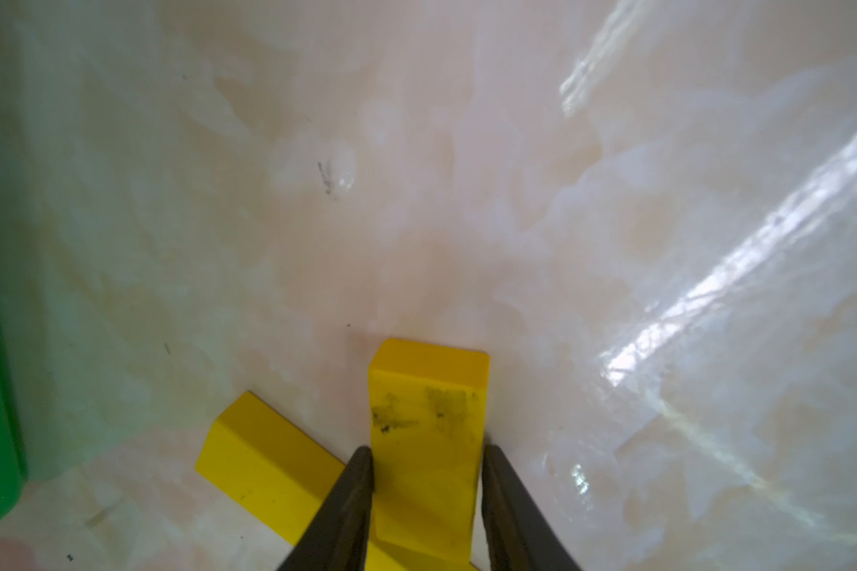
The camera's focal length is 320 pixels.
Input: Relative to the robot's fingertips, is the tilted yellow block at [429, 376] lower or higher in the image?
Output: Higher.
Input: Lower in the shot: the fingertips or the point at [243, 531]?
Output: The point at [243, 531].
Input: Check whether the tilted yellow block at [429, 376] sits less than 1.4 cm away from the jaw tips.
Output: No.
